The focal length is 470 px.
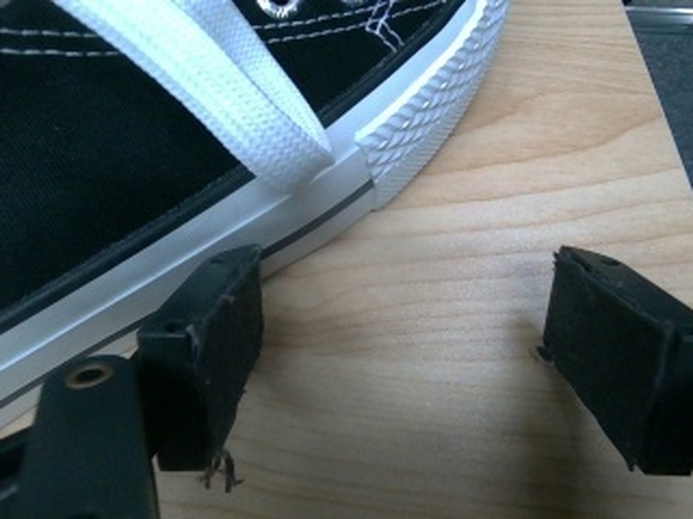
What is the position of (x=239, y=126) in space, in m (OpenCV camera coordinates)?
(-0.016, -0.020, 0.070)

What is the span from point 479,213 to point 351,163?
41 mm

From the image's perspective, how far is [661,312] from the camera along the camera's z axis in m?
0.065

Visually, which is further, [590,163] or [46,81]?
[590,163]

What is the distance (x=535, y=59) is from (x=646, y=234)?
0.068m

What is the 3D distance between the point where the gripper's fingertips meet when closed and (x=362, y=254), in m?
0.012

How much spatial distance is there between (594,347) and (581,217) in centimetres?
5.5

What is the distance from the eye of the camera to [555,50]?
0.151 meters

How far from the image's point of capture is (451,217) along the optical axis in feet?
0.398

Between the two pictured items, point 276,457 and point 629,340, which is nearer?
point 629,340

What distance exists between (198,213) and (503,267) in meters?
0.071

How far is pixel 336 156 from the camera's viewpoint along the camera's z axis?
9.7 centimetres

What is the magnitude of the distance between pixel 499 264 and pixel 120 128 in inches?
3.40

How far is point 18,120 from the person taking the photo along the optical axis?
2.92 inches

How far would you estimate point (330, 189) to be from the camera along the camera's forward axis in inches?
3.97

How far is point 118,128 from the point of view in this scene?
0.081 meters

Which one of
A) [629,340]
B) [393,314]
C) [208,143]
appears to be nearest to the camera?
[629,340]

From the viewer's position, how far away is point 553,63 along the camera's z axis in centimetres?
14.8

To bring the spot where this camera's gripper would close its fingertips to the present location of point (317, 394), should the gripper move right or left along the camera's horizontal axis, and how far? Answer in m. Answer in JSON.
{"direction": "left", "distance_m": 0.018}

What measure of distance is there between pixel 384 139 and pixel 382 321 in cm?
4.1

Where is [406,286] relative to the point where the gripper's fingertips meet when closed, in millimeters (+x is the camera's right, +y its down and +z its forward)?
(2, 0, 0)

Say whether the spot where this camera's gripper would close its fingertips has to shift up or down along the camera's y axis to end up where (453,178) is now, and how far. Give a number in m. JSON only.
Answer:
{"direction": "up", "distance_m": 0.028}

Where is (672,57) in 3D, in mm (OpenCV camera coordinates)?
(704, -438, 990)

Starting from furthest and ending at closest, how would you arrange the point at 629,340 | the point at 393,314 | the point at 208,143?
the point at 393,314 → the point at 208,143 → the point at 629,340

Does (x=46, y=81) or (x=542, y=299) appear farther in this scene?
(x=542, y=299)

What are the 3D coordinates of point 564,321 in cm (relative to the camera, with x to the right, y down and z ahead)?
(3.9, 1.1, 8.3)

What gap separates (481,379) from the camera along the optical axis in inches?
4.00
